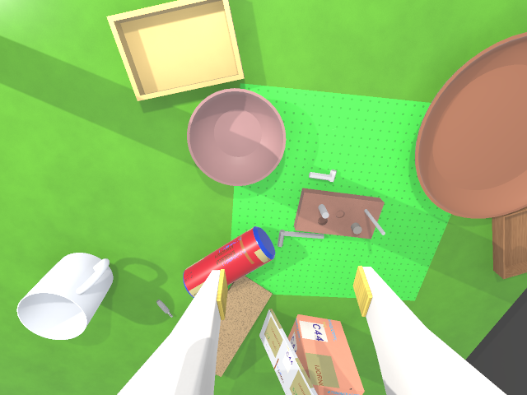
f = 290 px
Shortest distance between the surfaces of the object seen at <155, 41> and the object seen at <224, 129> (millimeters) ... 11 mm
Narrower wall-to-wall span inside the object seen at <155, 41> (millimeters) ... 73 mm
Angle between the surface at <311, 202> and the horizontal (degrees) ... 0 degrees
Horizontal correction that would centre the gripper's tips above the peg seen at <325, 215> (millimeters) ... 121 mm
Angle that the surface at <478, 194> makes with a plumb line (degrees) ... 66 degrees
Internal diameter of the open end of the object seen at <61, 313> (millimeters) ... 83 mm
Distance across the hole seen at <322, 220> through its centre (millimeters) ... 14 mm
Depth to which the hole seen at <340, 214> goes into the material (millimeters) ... 3 mm
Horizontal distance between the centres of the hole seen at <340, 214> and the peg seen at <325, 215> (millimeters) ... 30 mm
